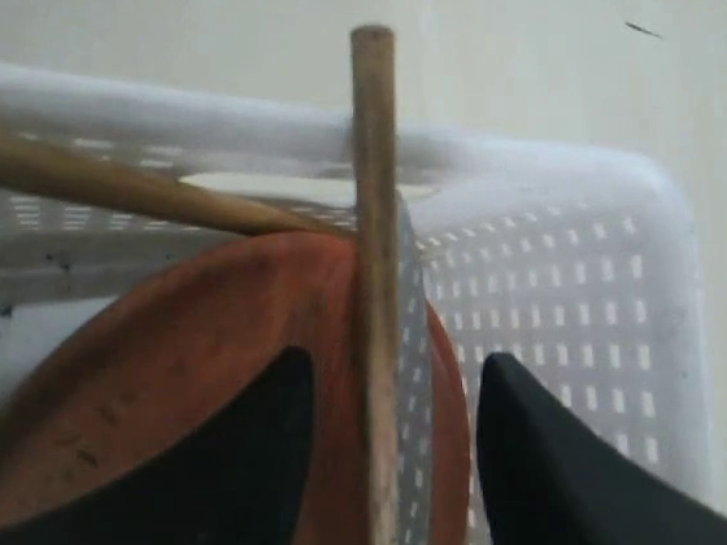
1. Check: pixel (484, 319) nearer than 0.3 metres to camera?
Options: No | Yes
Yes
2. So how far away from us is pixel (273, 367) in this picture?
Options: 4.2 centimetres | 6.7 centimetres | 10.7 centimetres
10.7 centimetres
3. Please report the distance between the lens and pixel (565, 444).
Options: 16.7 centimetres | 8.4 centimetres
8.4 centimetres
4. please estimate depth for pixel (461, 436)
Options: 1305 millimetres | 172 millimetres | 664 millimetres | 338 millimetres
172 millimetres
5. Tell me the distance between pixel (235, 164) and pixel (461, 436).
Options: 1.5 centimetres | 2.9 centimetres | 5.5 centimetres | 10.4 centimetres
10.4 centimetres
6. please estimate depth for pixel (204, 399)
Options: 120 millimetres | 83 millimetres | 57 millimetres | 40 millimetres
120 millimetres
